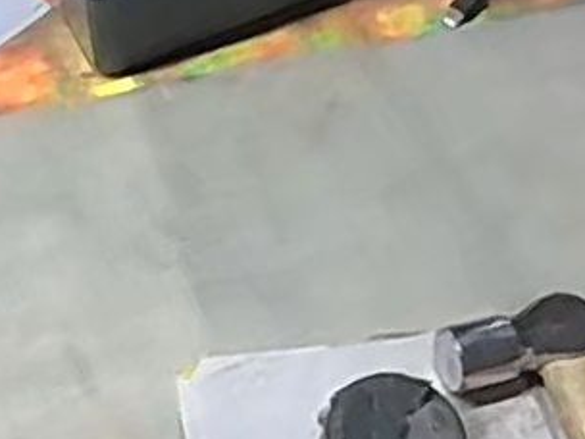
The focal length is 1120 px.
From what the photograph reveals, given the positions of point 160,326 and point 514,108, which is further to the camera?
point 514,108

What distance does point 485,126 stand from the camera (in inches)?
18.88

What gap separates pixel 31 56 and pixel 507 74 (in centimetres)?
20.5

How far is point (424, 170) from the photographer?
462 millimetres

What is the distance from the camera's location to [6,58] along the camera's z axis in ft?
1.549

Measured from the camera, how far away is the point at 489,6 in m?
0.517

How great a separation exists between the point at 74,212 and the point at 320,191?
0.323 ft

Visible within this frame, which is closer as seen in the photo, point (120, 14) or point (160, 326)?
point (160, 326)

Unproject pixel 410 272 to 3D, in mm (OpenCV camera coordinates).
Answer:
(44, 20, 435)

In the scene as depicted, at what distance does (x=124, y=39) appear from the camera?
469 mm

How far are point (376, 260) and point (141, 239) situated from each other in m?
0.091

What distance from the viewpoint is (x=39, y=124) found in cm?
45.5

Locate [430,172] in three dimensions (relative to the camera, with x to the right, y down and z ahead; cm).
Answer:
(5.4, -1.9, 46.2)

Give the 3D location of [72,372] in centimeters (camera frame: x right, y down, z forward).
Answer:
(-8.0, 5.6, 39.8)

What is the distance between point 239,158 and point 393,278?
80 mm

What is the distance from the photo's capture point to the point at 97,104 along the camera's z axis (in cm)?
46.3

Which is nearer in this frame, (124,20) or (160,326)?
(160,326)

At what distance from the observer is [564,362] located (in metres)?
0.339

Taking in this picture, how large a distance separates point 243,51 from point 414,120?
7.9cm

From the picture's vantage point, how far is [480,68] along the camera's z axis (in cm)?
49.7

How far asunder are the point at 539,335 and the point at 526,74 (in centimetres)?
18.9
